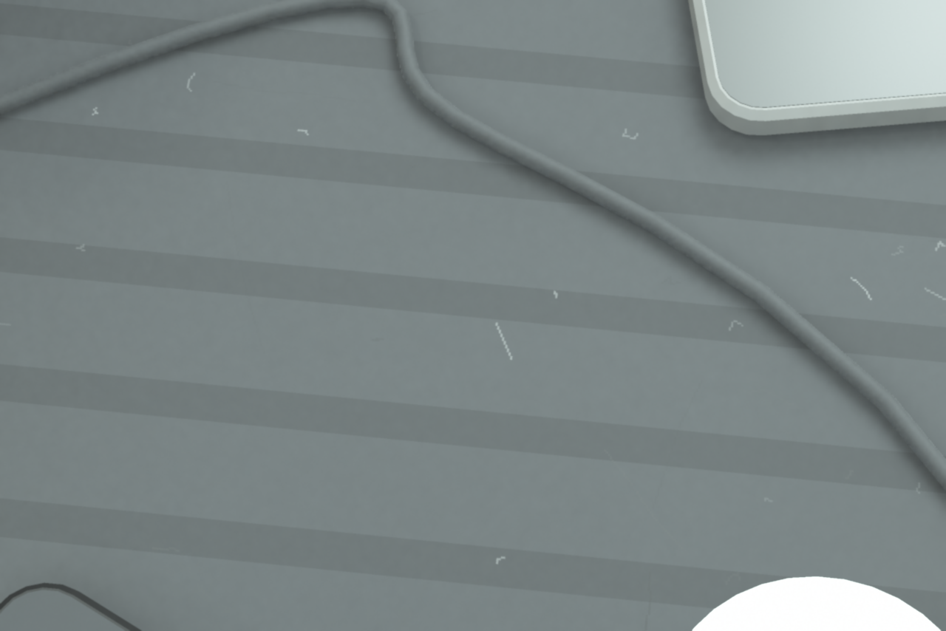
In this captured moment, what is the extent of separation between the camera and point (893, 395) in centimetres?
46.0

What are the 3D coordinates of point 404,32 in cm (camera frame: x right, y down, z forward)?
(-1.3, -5.5, 49.7)

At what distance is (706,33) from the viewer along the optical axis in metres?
0.492

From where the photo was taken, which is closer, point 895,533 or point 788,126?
point 895,533

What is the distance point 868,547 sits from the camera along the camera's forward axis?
1.473 ft

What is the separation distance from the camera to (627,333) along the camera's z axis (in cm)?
46.9

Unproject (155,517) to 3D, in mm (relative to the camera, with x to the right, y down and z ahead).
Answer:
(-56, 36, 451)

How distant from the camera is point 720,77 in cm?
48.7

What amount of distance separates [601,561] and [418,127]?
0.096m

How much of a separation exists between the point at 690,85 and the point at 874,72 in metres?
0.036

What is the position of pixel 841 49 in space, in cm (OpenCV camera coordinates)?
(7.1, -5.1, 49.0)

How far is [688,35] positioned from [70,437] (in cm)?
14.5

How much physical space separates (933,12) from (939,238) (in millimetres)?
47

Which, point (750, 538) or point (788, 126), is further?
point (788, 126)

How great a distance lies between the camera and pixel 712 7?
495mm

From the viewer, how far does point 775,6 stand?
0.495 metres

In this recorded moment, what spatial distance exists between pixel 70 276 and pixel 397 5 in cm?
8.5

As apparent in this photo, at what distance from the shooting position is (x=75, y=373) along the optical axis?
0.464m

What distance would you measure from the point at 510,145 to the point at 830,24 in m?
0.067

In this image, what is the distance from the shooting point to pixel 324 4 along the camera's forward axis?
501 millimetres
